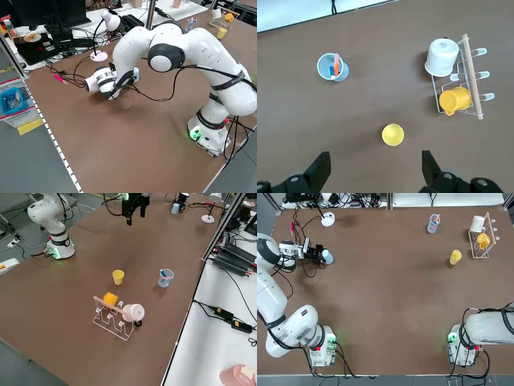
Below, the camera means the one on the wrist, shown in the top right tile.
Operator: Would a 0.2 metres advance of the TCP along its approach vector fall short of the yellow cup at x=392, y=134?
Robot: yes
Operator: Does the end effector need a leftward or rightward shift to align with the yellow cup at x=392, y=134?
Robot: Right, judging by the image.
